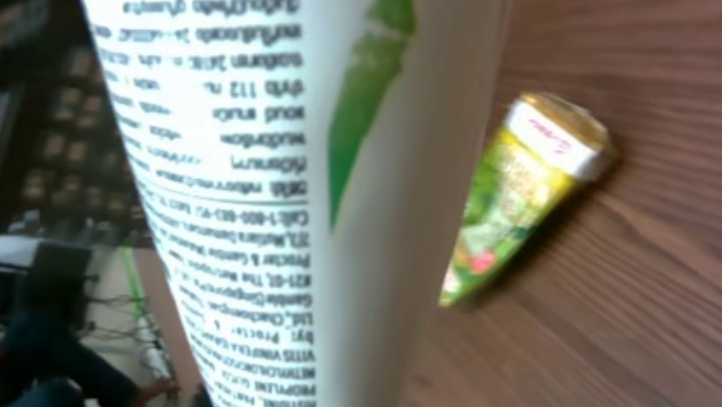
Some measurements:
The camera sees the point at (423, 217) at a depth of 2.4 in.
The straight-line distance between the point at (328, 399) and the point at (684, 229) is 11.4 in.
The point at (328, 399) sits 2.5 in from the camera.
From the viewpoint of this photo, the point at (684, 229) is 11.7 in away.
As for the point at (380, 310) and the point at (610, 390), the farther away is the point at (610, 390).
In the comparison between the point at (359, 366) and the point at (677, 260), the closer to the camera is the point at (359, 366).
